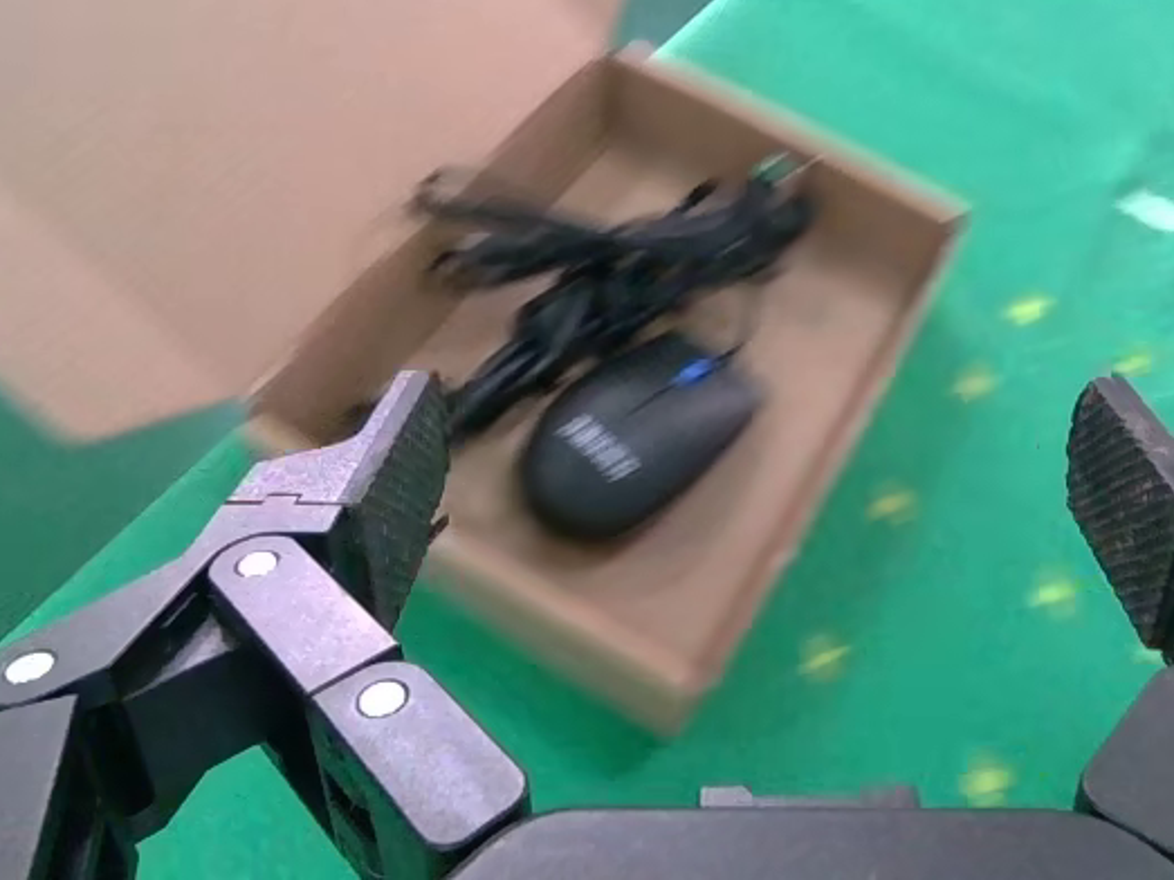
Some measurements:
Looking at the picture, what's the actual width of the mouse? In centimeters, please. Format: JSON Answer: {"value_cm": 5.6}
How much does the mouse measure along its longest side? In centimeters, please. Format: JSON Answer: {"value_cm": 8.9}
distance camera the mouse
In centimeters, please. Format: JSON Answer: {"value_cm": 34.6}
